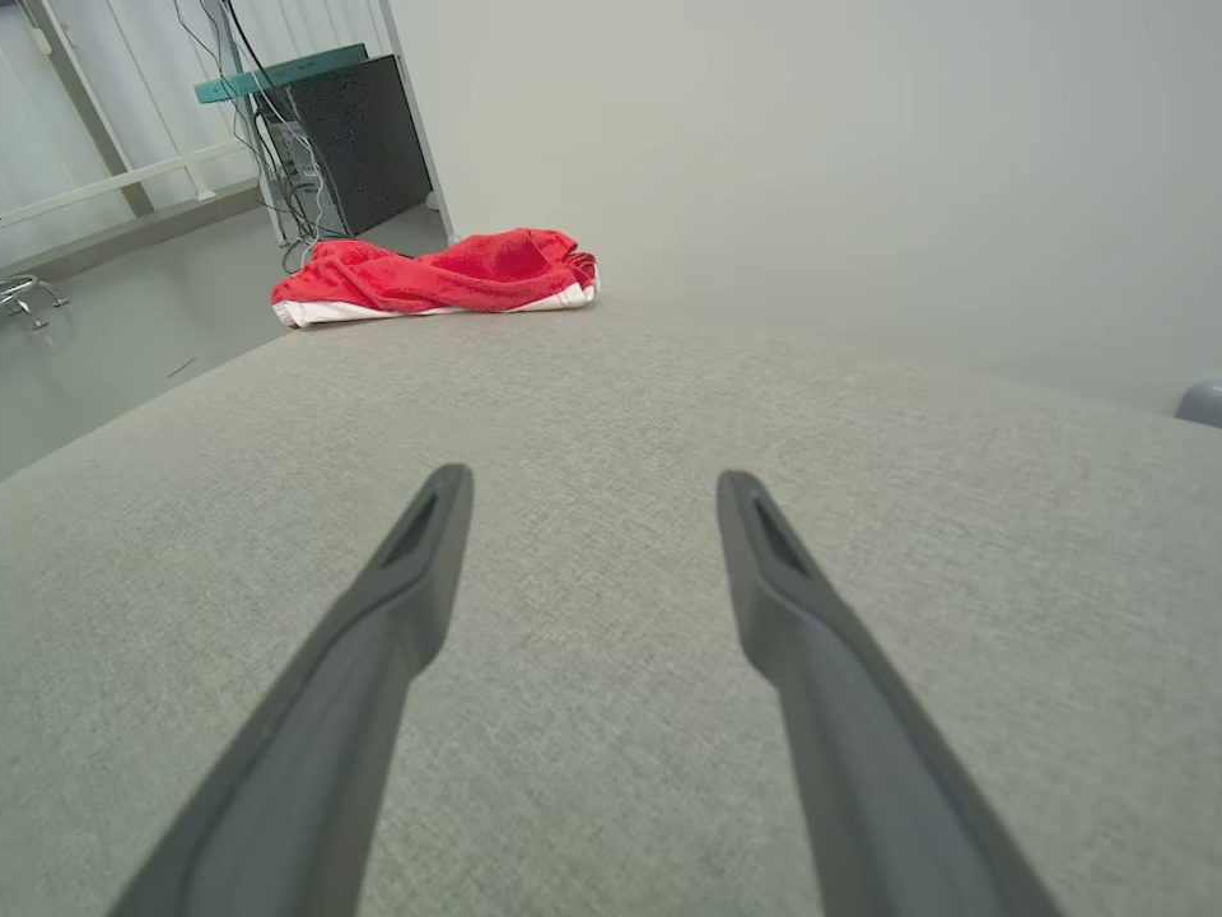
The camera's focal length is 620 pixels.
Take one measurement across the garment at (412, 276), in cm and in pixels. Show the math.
Real size ~ 27.0 cm
Opposite edges: (275, 287), (596, 263)
Apparent size = sqrt((596 - 275)**2 + (287 - 263)**2) = 322 px
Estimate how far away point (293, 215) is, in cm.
204.6
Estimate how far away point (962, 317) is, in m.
0.54
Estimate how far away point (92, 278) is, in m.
2.33
